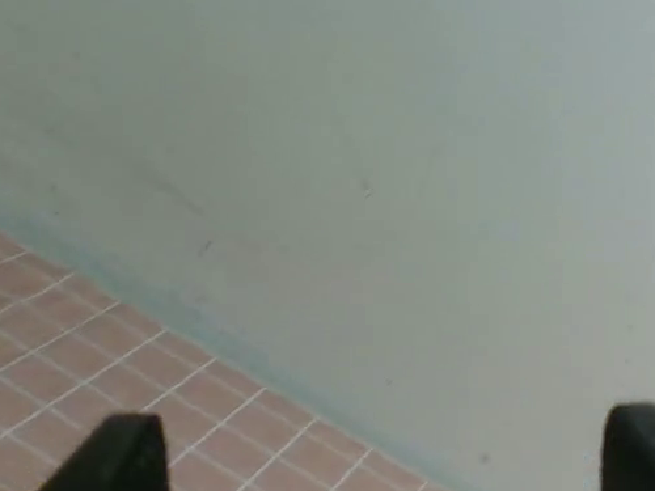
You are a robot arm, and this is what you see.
How far away does the spot at (x=301, y=122) sit from the point where this was shot?
~0.832 m.
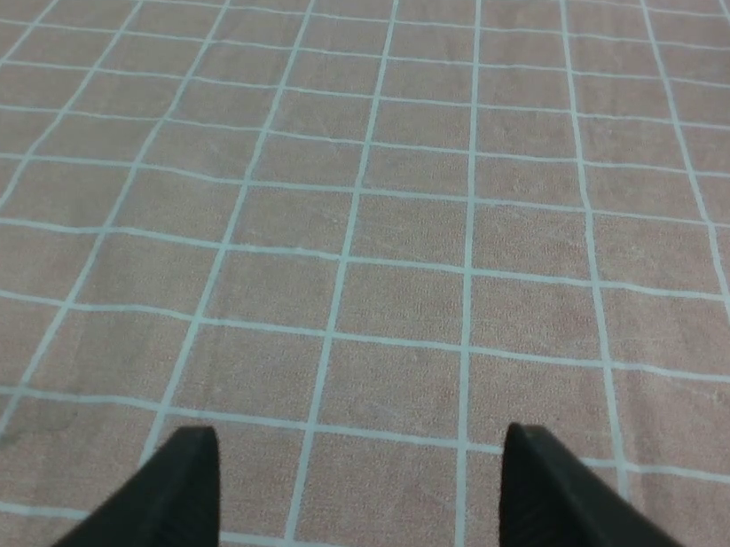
How far away does the spot at (x=91, y=448) sit from the point where this was shot?
~0.242 m.
